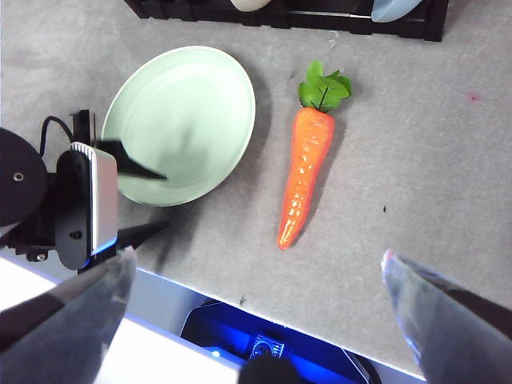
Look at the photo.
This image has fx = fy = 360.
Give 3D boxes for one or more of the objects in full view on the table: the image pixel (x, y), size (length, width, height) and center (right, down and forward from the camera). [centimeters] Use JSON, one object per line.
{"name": "orange toy carrot", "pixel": [313, 129], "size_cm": [17.1, 4.5, 5.7], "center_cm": [4.5, -3.2, 34.9]}

